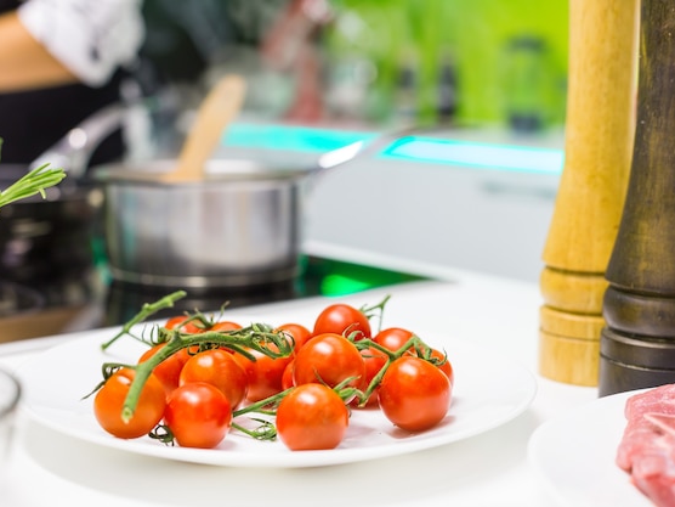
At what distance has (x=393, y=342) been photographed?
72cm

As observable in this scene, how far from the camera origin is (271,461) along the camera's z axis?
0.55 m

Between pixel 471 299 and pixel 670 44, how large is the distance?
52cm

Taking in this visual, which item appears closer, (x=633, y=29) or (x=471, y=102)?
(x=633, y=29)

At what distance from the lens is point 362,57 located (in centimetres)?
356

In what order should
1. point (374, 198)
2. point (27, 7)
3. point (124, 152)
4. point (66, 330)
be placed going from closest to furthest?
point (66, 330) → point (27, 7) → point (124, 152) → point (374, 198)

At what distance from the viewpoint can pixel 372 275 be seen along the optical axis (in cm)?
126

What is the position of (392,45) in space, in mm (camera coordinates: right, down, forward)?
(204, -766, 3521)

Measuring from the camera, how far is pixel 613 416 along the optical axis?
614 millimetres

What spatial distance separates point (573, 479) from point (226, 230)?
0.68 metres

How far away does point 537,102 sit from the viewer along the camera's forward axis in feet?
9.48

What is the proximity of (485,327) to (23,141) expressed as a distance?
1.47 m

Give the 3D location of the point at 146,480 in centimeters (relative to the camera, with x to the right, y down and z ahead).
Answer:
(-12, 14, 58)

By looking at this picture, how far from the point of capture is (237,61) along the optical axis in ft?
12.4

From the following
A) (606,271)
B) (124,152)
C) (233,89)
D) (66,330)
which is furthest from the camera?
(124,152)

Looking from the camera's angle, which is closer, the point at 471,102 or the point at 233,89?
the point at 233,89

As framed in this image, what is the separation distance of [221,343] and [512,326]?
433 mm

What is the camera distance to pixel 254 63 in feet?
12.3

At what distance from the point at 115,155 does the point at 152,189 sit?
1078 mm

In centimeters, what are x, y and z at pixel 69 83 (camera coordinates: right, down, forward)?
(-58, -37, 208)

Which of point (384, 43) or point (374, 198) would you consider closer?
point (374, 198)

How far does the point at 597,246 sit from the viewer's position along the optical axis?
78 cm

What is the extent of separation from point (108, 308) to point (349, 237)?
1889 mm
